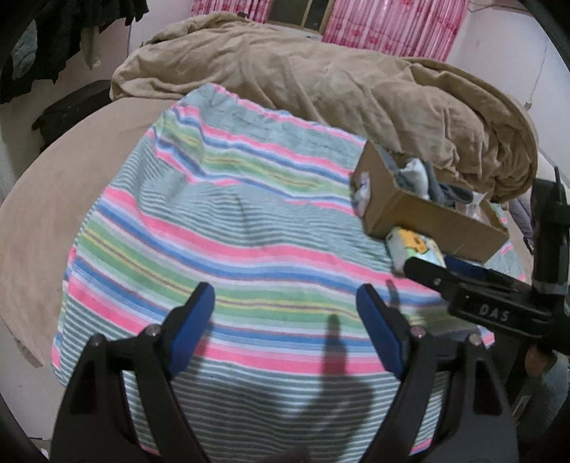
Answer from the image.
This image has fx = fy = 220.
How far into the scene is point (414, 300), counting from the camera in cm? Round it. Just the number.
18

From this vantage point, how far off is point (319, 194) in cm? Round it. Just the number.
27

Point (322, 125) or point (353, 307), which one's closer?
point (353, 307)

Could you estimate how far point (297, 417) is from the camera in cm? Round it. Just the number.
10

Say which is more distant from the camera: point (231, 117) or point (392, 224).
point (231, 117)

